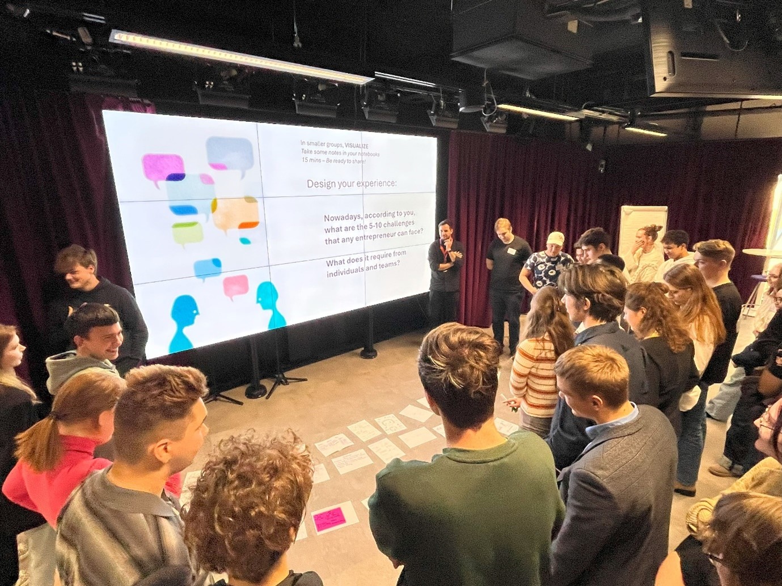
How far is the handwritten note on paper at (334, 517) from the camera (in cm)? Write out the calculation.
Endpoints: (313, 524), (354, 511)
Physical size ≈ 24.0 cm
Apparent size = sqrt((354 - 313)^2 + (524 - 511)^2) = 43 px
Focal length ≈ 390 px
Depth = focal length * physical size / apparent size = 390 * 24.0 / 43 = 217.7 cm
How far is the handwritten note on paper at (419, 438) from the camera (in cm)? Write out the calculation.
Endpoints: (398, 436), (436, 438)
Physical size ≈ 28.1 cm
Apparent size = sqrt((436 - 398)^2 + (438 - 436)^2) = 38 px
Depth = focal length * physical size / apparent size = 390 * 28.1 / 38 = 288.4 cm
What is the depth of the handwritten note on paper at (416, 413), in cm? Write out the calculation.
Endpoints: (403, 409), (429, 418)
Physical size ≈ 23.0 cm
Apparent size = sqrt((429 - 403)^2 + (418 - 409)^2) = 28 px
Depth = focal length * physical size / apparent size = 390 * 23.0 / 28 = 320.4 cm
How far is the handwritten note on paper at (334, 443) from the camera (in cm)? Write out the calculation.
Endpoints: (318, 451), (349, 438)
Physical size ≈ 23.8 cm
Apparent size = sqrt((349 - 318)^2 + (451 - 438)^2) = 34 px
Depth = focal length * physical size / apparent size = 390 * 23.8 / 34 = 273.0 cm
